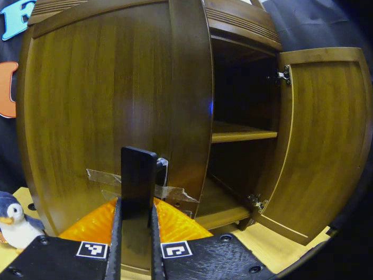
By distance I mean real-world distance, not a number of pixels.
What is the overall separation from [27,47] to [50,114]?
0.131 meters

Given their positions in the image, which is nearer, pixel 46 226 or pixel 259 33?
pixel 46 226

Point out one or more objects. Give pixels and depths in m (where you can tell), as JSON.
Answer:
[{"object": "dark handle", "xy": [138, 178], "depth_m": 0.116}, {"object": "small stuffed penguin", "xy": [10, 220]}]

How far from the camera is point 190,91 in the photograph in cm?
13.5

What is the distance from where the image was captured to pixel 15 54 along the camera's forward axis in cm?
34.6

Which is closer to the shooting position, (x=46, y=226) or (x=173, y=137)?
(x=173, y=137)

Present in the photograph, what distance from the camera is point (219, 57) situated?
0.430 meters

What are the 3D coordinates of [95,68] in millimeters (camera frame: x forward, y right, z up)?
(141, -90, 84)

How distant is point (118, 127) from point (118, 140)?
1.4 cm

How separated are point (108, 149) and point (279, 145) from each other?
38.3 centimetres

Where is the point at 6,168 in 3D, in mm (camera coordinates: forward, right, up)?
(438, -801, -190)

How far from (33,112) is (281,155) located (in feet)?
1.634

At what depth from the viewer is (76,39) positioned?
13.0 cm

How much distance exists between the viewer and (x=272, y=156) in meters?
0.402

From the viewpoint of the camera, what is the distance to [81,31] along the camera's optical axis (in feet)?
0.416

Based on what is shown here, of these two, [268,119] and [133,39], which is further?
[268,119]

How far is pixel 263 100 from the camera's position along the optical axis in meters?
0.419

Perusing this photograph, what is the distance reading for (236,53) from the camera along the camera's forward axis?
36.9 centimetres
